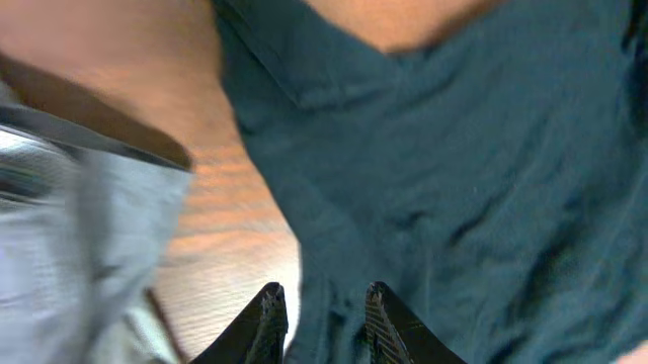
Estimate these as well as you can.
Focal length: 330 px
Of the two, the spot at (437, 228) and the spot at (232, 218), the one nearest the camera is the spot at (232, 218).
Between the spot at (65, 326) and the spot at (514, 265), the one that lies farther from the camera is the spot at (514, 265).
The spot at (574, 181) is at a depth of 29.8 centimetres.
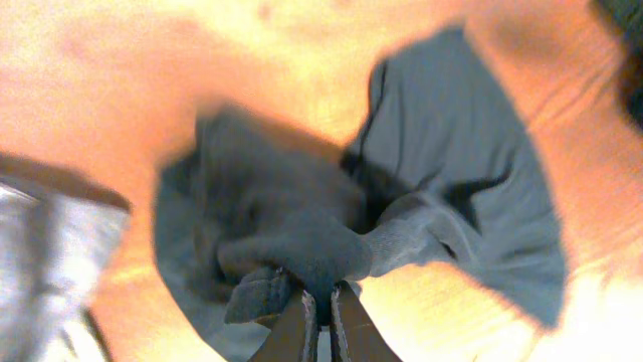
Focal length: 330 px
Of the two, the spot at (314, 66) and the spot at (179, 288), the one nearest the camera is the spot at (179, 288).
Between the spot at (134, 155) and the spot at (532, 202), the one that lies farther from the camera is the spot at (532, 202).
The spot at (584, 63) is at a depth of 46.9 centimetres.
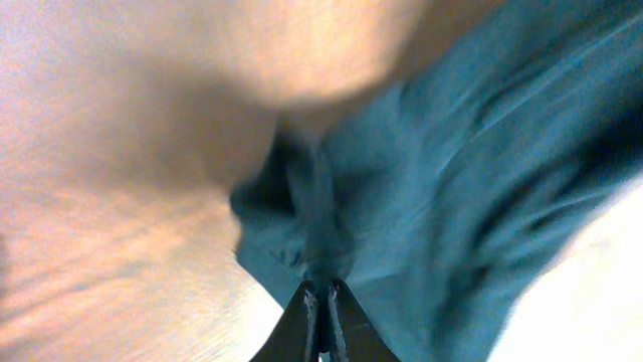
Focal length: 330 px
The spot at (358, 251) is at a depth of 23.0 centimetres.
